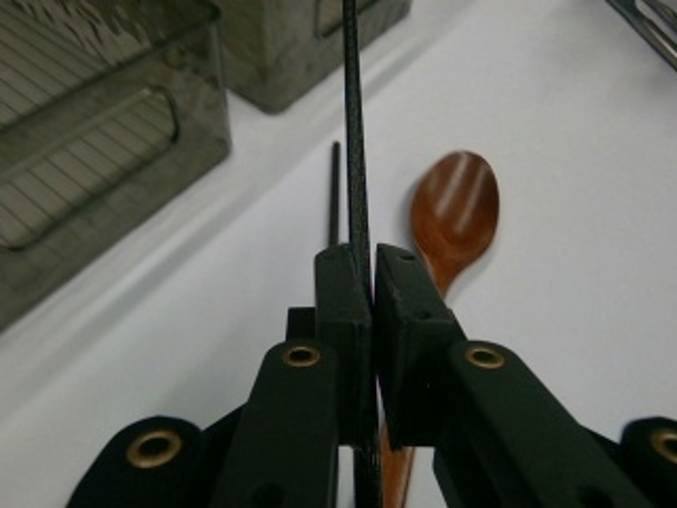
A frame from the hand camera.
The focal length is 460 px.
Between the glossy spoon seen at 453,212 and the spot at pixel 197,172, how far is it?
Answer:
127 mm
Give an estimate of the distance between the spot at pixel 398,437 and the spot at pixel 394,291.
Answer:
26 mm
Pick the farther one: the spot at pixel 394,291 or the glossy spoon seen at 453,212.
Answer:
The glossy spoon seen at 453,212
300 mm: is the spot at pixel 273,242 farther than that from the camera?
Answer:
No
